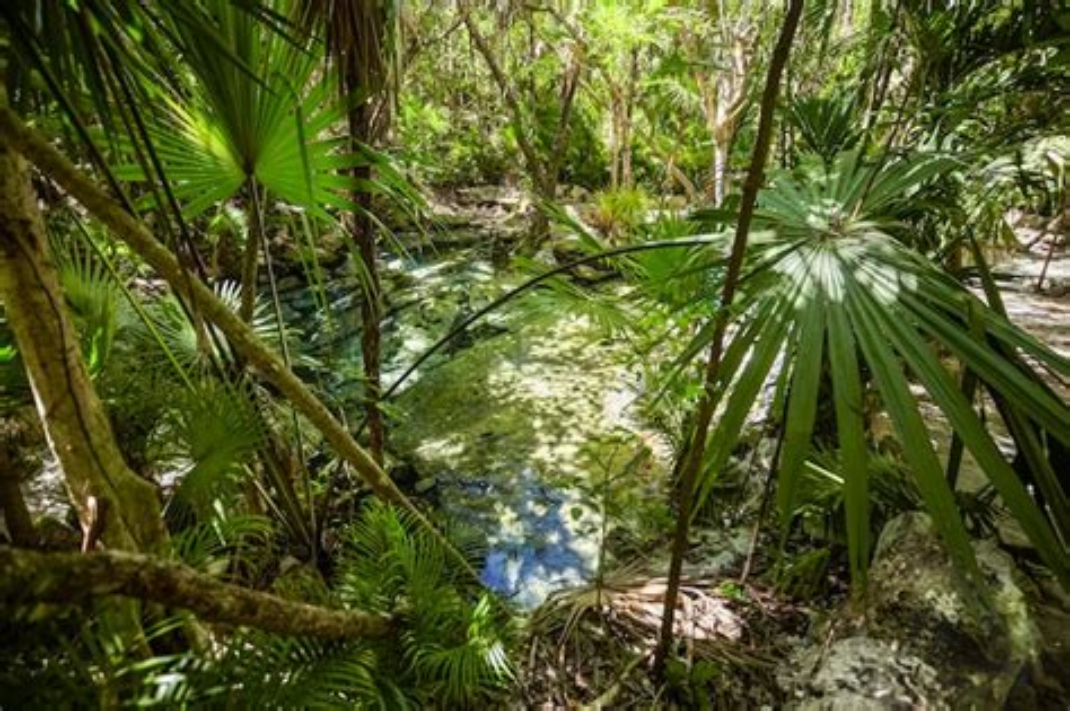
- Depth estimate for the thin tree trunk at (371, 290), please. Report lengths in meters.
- 3.61 m
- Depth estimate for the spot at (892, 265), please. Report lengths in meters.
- 2.53 m
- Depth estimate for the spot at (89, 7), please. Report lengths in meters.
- 1.73 m
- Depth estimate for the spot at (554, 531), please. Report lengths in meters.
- 4.71 m
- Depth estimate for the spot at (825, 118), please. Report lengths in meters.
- 3.78 m
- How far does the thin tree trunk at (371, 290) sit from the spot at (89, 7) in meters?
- 1.97 m
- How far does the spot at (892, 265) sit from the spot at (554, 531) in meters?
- 2.91 m
